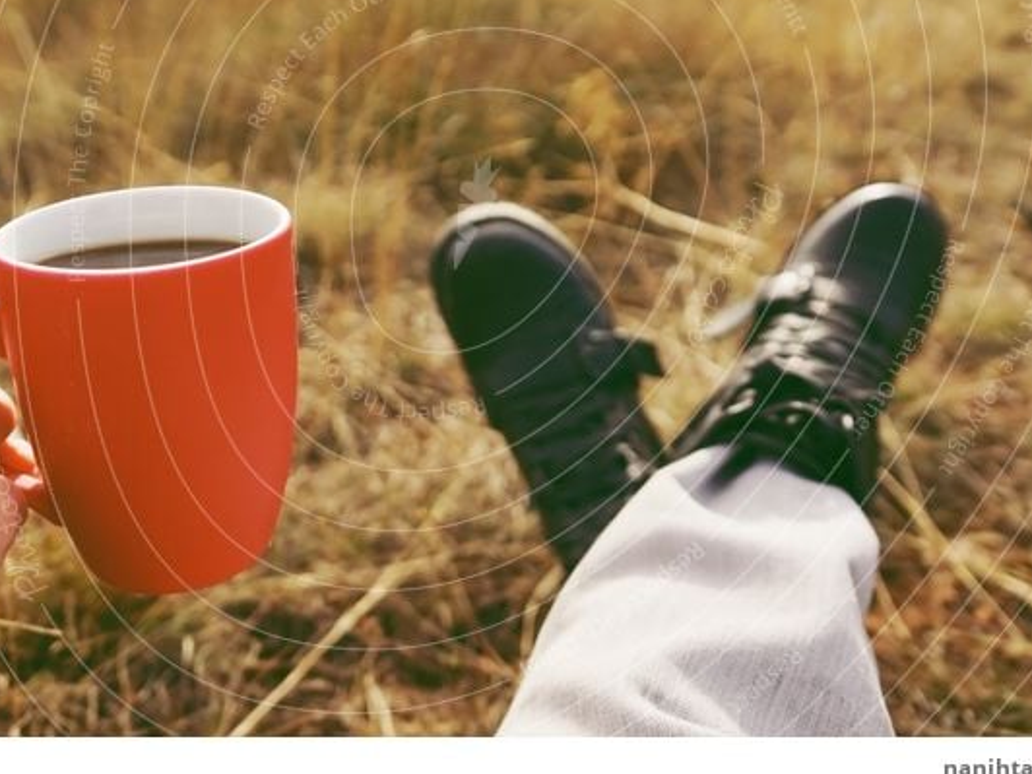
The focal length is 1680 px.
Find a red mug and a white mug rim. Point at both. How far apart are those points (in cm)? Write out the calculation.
Red mug: at (152, 377), depth ≈ 47.7 cm
White mug rim: at (160, 216), depth ≈ 50.4 cm
Difference across the image ≈ 4.7 cm
Depth difference = 50.4 - 47.7 = 2.7 cm
Straight-line distance = √(difference across the image² + depth difference²) = √(4.7² + 2.7²) = 5.4 cm
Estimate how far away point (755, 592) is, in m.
0.629
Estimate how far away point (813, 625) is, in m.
0.613
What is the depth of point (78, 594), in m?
0.660
